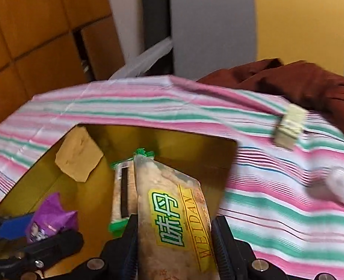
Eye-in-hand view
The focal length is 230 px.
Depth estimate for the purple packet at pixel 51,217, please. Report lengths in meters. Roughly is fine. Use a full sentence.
Along the camera's viewing axis, the purple packet at pixel 51,217 is 0.15 metres out.

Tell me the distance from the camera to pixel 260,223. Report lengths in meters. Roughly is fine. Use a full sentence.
The distance from the camera to pixel 260,223 comes out to 0.21 metres.

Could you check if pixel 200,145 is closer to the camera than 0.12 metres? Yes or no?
no

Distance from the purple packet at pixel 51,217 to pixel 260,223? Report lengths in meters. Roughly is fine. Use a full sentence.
Between pixel 260,223 and the purple packet at pixel 51,217, the distance is 0.20 metres.

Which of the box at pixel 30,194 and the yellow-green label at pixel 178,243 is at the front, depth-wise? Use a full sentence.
Comparing the box at pixel 30,194 with the yellow-green label at pixel 178,243, the nearer to the camera is the yellow-green label.

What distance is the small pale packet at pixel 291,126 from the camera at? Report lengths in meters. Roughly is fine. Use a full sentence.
The range from the camera to the small pale packet at pixel 291,126 is 0.28 metres.

